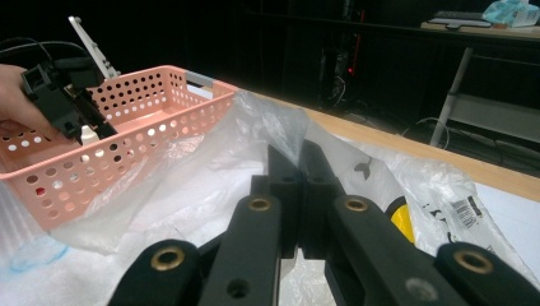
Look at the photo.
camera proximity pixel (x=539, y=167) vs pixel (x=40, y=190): Pixel (x=40, y=190).
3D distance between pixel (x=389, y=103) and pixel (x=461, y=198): 158.1 centimeters.
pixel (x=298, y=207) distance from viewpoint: 8.4 centimeters.
